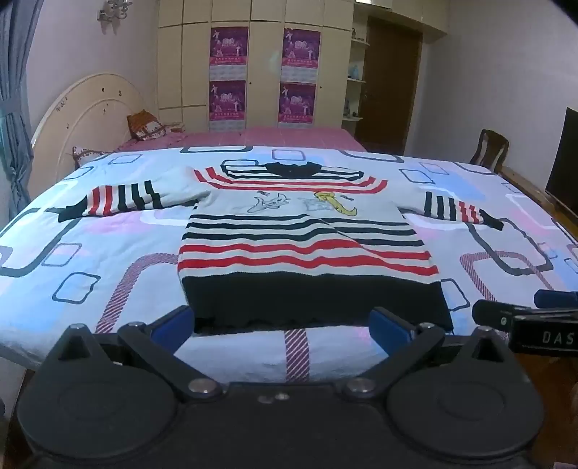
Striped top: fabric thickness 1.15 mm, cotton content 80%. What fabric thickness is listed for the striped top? The striped top's fabric thickness is listed as 1.15 mm.
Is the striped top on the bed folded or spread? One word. Spread
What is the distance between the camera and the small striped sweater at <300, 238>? About 45.9 cm
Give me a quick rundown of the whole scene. A bedroom with a large bed covered by a white patterned sheet, and a striped long-sleeve top laid out flat on it. Behind it are cream cabinets with purple posters, a cream curved headboard on the left and a wooden chair on the right. A dark gripper with two jaws is in the foreground.
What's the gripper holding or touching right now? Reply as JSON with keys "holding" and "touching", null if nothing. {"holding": null, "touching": null}
